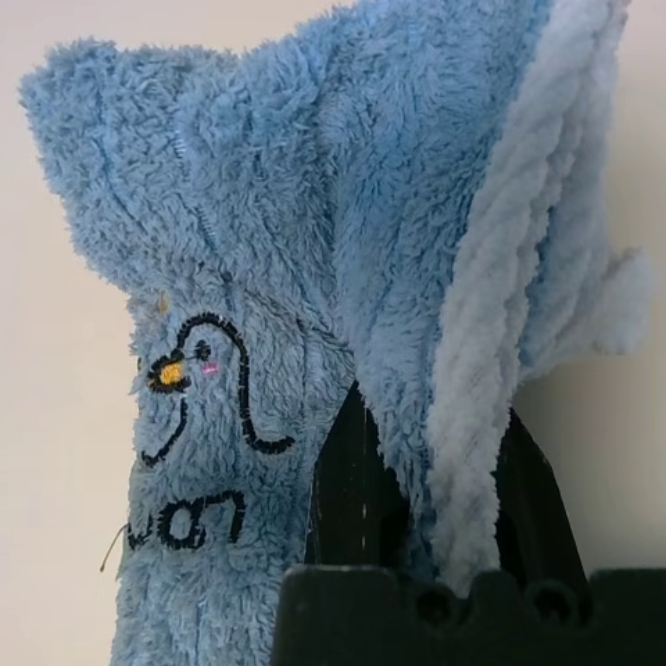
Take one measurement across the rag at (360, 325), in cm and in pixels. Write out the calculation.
Physical size ≈ 10.4 cm
Opposite edges: (137, 358), (648, 284)
Size in the image = sqrt((648 - 137)^2 + (358 - 284)^2) = 516 px
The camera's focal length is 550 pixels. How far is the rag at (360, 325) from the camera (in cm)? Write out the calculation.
Distance = focal length * physical size / size in the image = 550 * 10.4 / 516 = 11.1 cm
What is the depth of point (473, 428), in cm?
7.8
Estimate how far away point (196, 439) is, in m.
0.109
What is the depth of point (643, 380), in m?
0.136
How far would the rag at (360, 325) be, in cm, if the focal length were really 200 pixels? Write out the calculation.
Distance = focal length * physical size / size in the image = 200 * 10.4 / 516 = 4.0 cm
